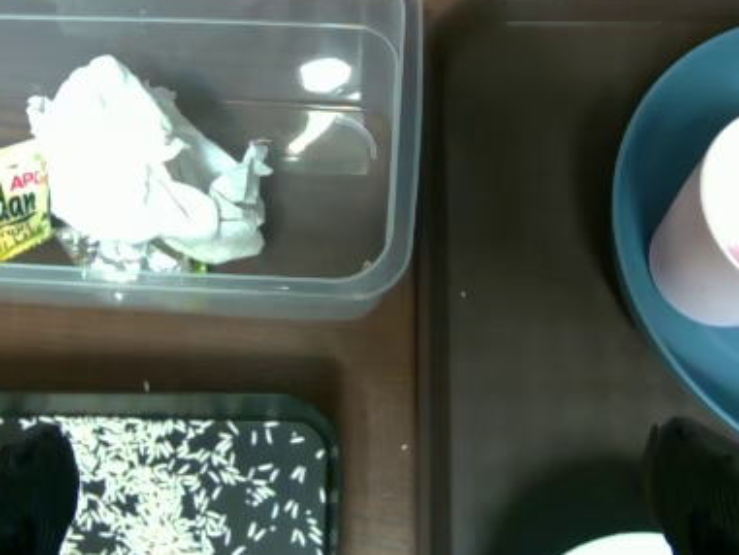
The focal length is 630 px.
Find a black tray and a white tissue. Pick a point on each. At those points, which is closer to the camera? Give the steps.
Black tray: pixel (547, 385), depth ≈ 28.1 cm
White tissue: pixel (146, 183), depth ≈ 25.3 cm
Comparison: 25.3 < 28.1
Closer to the camera: white tissue
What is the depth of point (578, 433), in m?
0.274
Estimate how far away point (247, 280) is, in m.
0.205
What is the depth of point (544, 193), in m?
0.310
